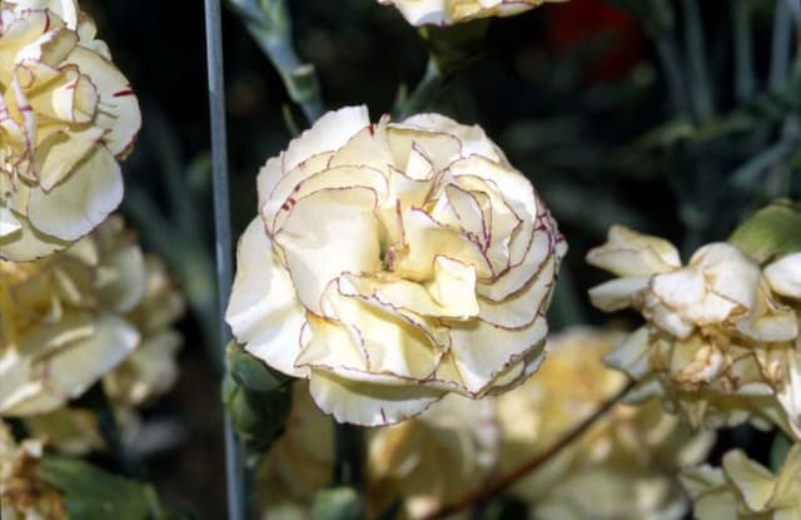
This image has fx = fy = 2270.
How far are the yellow-tinged petal seen at (265, 303) and the cream-colored carnation seen at (394, 267) from each other in cm? Just the number. -> 2.6
Guess how far the cream-colored carnation seen at (394, 267) is from the lens. I need it in cm. Just the number. -> 43.6
Quick check: width of the cream-colored carnation seen at (394, 267) in cm? Just the number. -> 6.0
